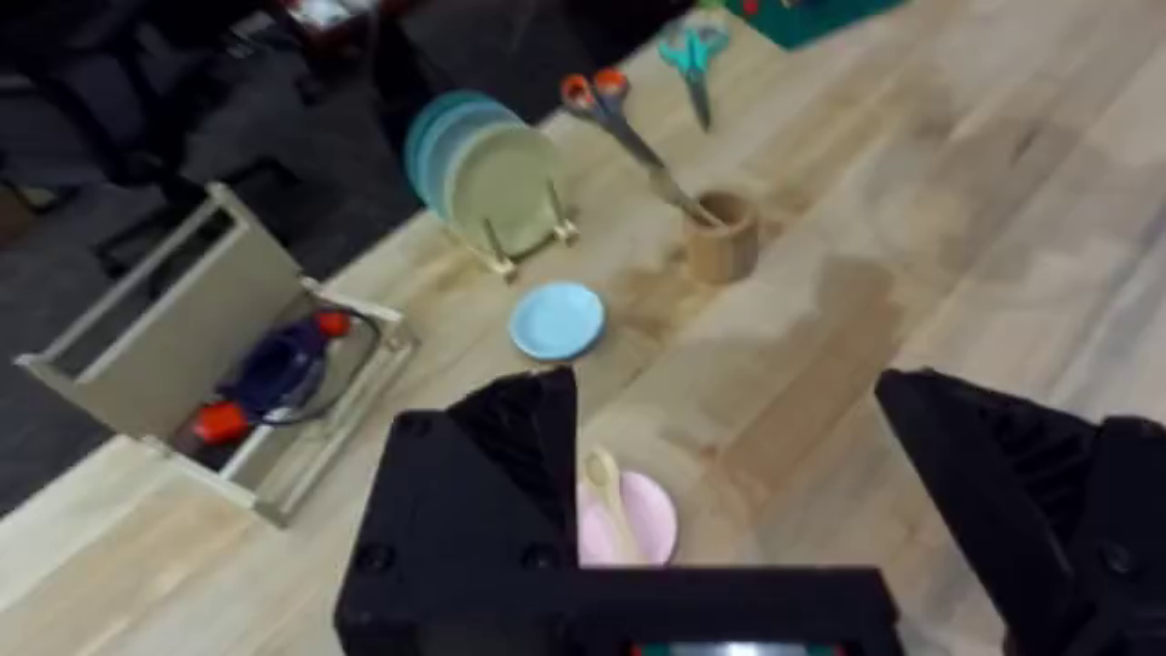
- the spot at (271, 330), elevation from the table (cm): 4.5
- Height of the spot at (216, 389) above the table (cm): 4.7
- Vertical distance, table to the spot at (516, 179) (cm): 7.3
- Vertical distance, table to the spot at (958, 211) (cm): 0.0
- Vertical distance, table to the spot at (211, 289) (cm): 10.5
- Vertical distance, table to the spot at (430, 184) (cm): 8.3
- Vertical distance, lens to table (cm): 42.6
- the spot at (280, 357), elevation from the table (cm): 4.8
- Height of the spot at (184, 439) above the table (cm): 4.4
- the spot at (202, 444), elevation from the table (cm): 3.9
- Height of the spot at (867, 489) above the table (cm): 0.0
